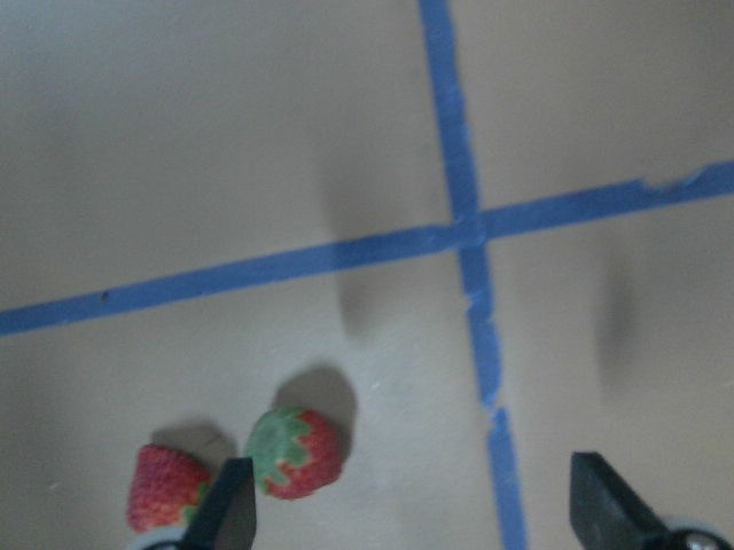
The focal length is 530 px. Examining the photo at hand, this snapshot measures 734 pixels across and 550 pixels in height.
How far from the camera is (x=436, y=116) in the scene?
0.17m

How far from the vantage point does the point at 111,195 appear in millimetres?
192

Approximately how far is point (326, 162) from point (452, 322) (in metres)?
0.07

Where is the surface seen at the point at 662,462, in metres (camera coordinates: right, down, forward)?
(0.101, 0.063, 0.181)

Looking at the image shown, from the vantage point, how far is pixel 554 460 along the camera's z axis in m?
0.19

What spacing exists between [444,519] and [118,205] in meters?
0.17

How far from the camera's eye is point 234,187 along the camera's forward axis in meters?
0.18

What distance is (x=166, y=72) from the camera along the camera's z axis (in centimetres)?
17.9

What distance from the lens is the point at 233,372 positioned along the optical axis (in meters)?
0.20

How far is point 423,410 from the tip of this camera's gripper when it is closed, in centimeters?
3.3

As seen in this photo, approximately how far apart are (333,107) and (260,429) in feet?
0.37

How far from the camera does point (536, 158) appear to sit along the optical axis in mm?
166

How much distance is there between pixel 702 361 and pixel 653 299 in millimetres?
26

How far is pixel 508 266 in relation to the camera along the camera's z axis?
0.573ft

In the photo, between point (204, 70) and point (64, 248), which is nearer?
point (204, 70)

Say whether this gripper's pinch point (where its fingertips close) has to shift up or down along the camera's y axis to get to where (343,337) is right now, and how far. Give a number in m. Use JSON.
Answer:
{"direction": "up", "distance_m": 0.036}

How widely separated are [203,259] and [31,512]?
0.487 ft

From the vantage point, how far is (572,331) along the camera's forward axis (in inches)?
6.94

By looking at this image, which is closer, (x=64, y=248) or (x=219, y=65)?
(x=219, y=65)

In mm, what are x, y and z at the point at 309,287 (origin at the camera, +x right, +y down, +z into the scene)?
(-21, 3, 188)

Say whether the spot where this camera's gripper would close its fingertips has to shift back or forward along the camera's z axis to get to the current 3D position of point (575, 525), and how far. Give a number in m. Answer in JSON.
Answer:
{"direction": "back", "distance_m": 0.018}

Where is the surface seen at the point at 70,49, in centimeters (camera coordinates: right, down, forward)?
(-10.3, -7.8, 18.2)

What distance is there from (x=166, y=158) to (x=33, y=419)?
128mm

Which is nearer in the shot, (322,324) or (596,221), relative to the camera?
(596,221)

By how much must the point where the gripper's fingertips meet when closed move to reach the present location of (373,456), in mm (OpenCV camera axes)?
(-10, 9, 38)
